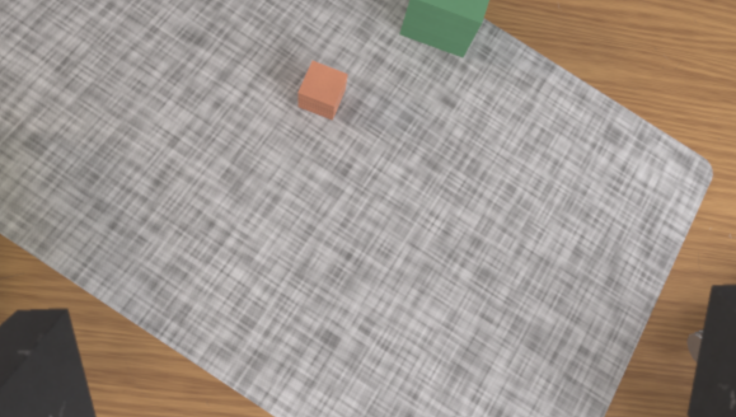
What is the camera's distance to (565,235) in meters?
0.334

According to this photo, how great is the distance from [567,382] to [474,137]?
14.0 centimetres

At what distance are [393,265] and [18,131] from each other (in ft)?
0.674

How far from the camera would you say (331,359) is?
12.12 inches

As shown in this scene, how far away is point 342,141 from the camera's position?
33.3 centimetres

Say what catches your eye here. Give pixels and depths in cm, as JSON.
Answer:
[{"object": "block", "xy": [322, 90], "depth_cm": 31.7}]

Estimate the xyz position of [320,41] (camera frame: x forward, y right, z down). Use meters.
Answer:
(0.345, -0.027, -0.097)

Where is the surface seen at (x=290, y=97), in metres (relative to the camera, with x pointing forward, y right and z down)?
(0.336, -0.043, -0.062)

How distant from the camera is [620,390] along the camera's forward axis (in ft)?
1.045

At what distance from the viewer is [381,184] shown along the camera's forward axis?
330 millimetres

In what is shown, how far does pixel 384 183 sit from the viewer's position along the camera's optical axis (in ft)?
1.084

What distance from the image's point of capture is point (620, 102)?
1.170 feet

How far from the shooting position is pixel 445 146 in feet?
1.111

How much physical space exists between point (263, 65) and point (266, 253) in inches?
4.19
